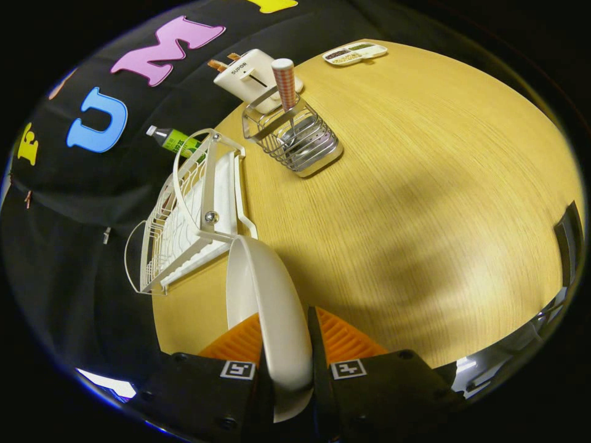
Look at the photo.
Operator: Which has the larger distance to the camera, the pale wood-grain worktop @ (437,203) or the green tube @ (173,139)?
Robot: green tube
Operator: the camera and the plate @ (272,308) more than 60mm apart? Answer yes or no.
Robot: Yes
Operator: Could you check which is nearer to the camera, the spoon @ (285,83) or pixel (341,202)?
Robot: spoon @ (285,83)
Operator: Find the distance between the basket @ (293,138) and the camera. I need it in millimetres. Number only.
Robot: 195
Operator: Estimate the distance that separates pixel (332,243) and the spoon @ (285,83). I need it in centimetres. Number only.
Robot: 17.4
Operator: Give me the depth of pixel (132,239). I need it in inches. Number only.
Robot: 33.5
